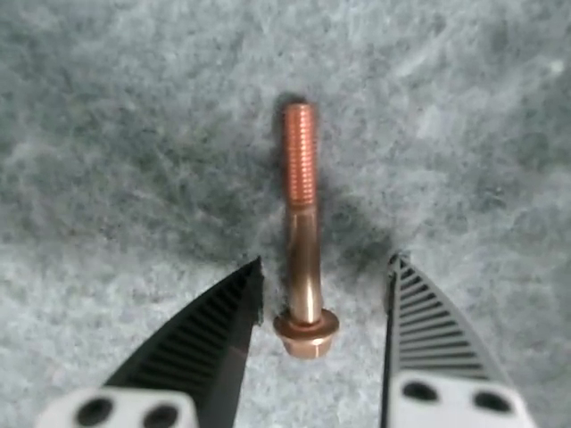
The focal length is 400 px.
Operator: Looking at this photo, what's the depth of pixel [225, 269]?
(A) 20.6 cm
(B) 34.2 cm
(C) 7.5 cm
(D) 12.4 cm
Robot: D
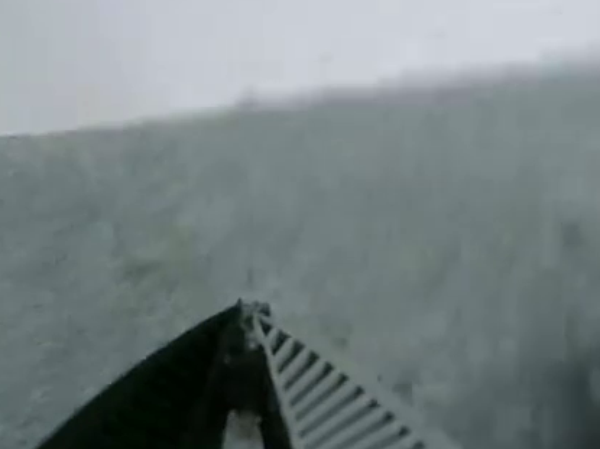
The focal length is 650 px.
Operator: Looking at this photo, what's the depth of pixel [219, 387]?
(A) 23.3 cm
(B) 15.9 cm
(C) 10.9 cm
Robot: C
